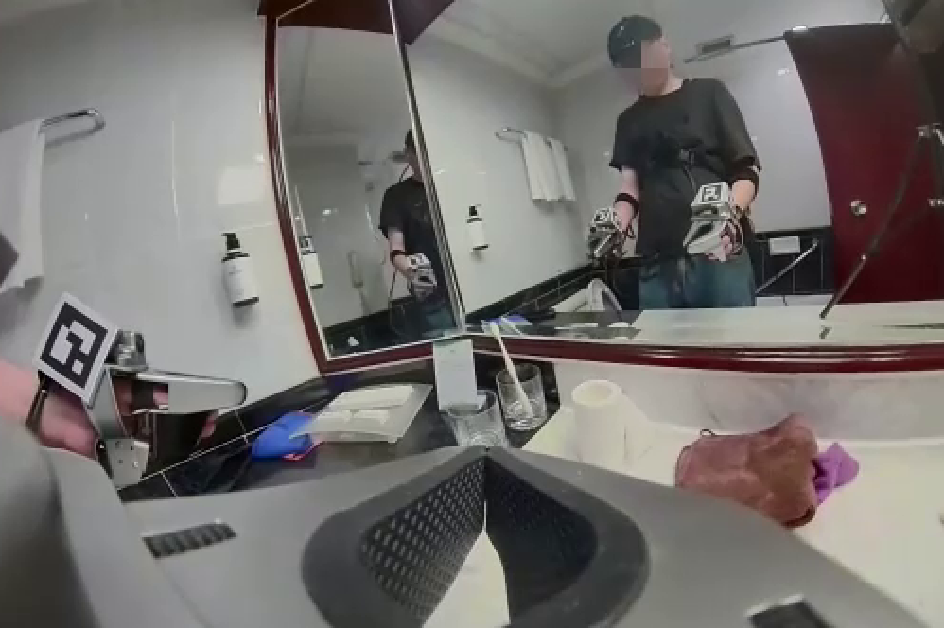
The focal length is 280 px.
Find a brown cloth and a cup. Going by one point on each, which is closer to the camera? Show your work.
Brown cloth: at (727, 464), depth ≈ 23.9 cm
Cup: at (475, 424), depth ≈ 38.4 cm
Comparison: 23.9 < 38.4
Answer: brown cloth
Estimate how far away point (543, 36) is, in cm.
119.4
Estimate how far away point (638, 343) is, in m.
0.39
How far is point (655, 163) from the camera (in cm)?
82.2
